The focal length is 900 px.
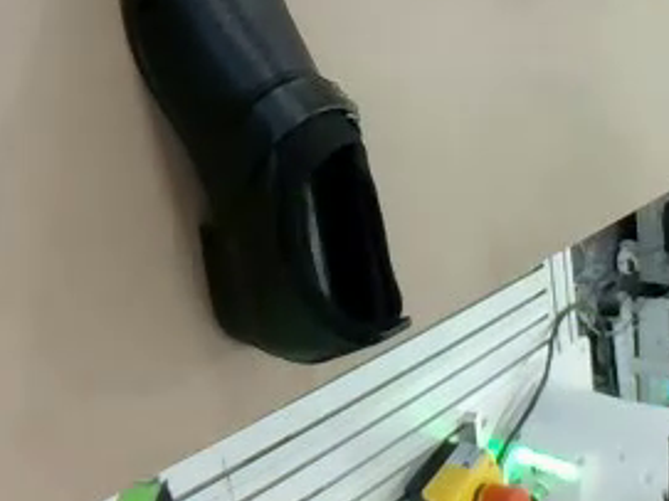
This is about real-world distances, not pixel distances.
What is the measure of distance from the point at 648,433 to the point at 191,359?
0.561 m

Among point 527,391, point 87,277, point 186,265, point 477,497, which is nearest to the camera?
point 87,277

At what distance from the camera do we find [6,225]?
1.278 feet

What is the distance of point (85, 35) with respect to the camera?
41.1 cm

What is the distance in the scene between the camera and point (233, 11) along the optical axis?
40.5 centimetres

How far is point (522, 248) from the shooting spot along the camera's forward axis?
0.700m

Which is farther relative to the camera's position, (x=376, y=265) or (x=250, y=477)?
(x=250, y=477)

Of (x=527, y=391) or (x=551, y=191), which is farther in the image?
(x=527, y=391)

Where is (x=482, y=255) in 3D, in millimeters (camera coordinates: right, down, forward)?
(109, 4, 658)

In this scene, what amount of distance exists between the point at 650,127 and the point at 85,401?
0.650m

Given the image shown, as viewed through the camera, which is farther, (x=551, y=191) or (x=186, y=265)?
(x=551, y=191)

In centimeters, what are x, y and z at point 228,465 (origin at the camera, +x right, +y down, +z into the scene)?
(-8.3, 16.4, 67.5)

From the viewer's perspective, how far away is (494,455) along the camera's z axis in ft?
3.019

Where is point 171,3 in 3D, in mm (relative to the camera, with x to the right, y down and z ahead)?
(-77, -114, 404)

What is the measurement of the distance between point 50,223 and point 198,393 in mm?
129

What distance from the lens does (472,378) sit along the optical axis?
897 mm

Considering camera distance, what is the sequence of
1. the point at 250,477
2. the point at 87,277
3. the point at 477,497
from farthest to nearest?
the point at 477,497
the point at 250,477
the point at 87,277

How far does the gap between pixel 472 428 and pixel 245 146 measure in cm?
55.9

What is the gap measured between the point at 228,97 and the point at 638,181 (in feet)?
1.833

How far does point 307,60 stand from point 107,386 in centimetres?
18.7

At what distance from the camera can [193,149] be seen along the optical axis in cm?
43.0

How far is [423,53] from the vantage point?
0.594m

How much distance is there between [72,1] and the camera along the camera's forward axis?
0.404 m
